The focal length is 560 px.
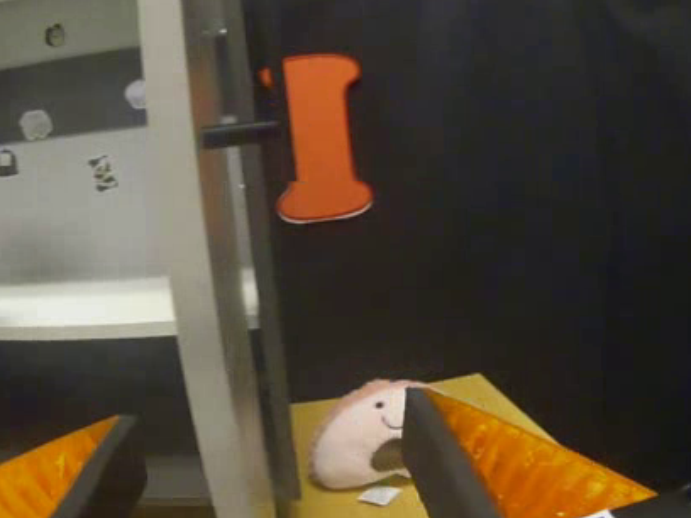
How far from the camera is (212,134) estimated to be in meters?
0.187

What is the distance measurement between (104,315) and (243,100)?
268 millimetres

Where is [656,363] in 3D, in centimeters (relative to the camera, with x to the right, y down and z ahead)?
(61.9, 25.3, 93.6)

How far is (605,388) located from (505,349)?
27.7 cm

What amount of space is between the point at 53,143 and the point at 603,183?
3.263 ft

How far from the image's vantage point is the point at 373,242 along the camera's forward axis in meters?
0.959

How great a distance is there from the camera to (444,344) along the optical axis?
3.367 ft

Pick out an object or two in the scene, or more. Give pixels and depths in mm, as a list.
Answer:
- pink plush toy [363,430]: 644 mm

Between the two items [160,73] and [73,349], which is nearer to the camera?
[160,73]

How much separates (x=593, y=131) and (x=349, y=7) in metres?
0.544

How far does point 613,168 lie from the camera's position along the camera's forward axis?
3.143ft

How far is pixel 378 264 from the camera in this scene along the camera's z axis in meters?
0.969

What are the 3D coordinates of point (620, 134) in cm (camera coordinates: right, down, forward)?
(53.9, -24.4, 92.4)

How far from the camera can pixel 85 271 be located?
712 millimetres

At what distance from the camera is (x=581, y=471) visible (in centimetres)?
10.6

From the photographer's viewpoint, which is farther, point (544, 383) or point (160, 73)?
point (544, 383)

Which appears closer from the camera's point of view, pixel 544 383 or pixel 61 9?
pixel 61 9

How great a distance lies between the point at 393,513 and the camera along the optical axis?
2.049 ft
